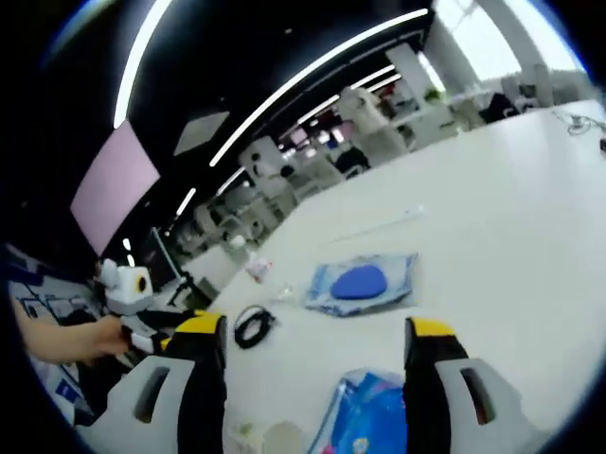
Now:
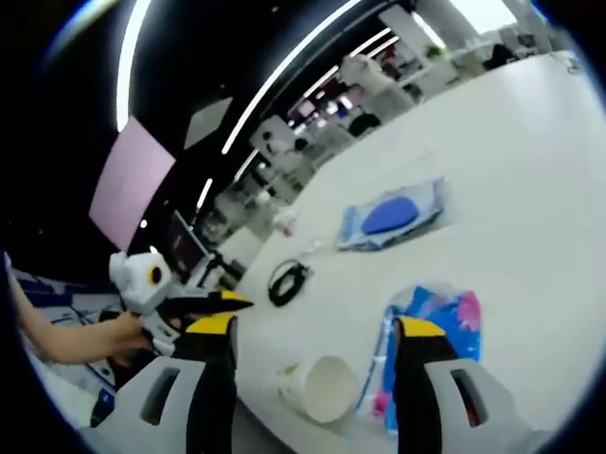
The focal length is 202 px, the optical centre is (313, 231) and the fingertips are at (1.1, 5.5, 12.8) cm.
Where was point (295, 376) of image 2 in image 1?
[250, 437]
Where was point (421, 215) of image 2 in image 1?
[390, 291]
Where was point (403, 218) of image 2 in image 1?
[372, 289]
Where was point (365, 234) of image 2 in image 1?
[333, 297]
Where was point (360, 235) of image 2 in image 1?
[327, 298]
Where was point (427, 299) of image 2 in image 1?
[377, 381]
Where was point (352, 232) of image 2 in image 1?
[321, 292]
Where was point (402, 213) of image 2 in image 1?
[372, 284]
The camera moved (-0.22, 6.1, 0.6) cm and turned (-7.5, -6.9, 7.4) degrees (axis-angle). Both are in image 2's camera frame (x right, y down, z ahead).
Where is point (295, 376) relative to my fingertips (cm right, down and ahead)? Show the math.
In image 1: (250, 437)
Lens distortion: too large to triangulate
Estimated depth ≈ 15.3 cm
Right of the camera ≈ -1.7 cm
Down from the camera ≈ 13.7 cm
From the fingertips = (right, down, depth) - fingertips = (-1.7, 13.7, 15.3) - (1.1, 5.5, 12.8) = (-2.8, 8.2, 2.5) cm
Between the fingers? no
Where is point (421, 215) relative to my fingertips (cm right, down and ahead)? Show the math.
In image 1: (390, 291)
Lens distortion: too large to triangulate
Estimated depth ≈ 27.2 cm
Right of the camera ≈ 16.4 cm
Down from the camera ≈ -2.4 cm
From the fingertips = (right, down, depth) - fingertips = (16.4, -2.4, 27.2) - (1.1, 5.5, 12.8) = (15.3, -7.9, 14.4) cm
Between the fingers? no
